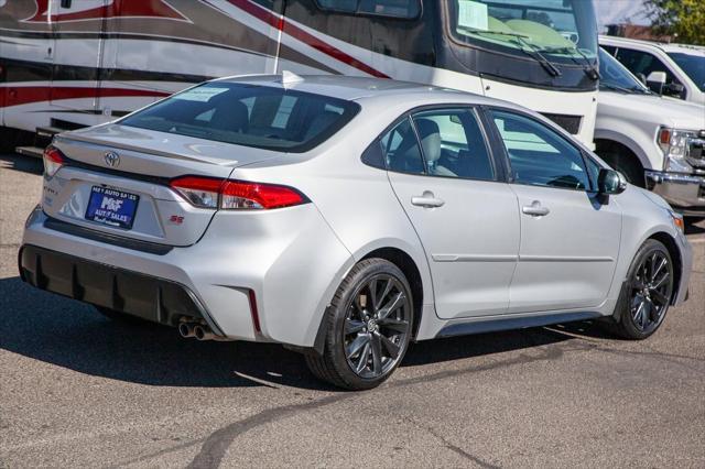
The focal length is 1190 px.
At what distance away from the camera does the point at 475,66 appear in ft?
34.4

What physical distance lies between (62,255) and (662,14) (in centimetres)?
2878

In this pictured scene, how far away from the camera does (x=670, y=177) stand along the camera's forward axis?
40.1ft

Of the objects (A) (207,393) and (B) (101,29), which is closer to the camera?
(A) (207,393)

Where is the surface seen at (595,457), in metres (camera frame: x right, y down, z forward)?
(1.09, 1.00, 5.35)

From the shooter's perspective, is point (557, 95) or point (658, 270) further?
point (557, 95)

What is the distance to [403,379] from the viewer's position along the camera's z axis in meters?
6.38

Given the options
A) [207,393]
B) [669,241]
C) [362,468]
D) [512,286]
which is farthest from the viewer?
[669,241]

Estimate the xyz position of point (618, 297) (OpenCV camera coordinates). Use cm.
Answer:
(172, 41, 769)

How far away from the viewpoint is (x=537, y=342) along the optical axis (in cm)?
766

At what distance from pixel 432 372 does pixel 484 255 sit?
0.71m

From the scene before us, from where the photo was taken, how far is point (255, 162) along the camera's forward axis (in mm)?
5555

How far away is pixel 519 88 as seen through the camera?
35.4 ft

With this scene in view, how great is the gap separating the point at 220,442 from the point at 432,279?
1.67 metres

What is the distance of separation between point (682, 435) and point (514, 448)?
102 cm

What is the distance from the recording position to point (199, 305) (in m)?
5.41

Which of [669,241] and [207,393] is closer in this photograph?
[207,393]

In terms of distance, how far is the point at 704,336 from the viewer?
8195 millimetres

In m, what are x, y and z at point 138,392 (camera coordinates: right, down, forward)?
(-1.02, 0.75, 5.64)

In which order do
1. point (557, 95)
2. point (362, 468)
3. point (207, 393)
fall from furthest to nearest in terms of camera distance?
point (557, 95), point (207, 393), point (362, 468)

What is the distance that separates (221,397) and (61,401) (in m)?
0.76

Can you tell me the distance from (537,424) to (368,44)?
5671 millimetres

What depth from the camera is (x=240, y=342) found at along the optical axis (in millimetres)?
6812
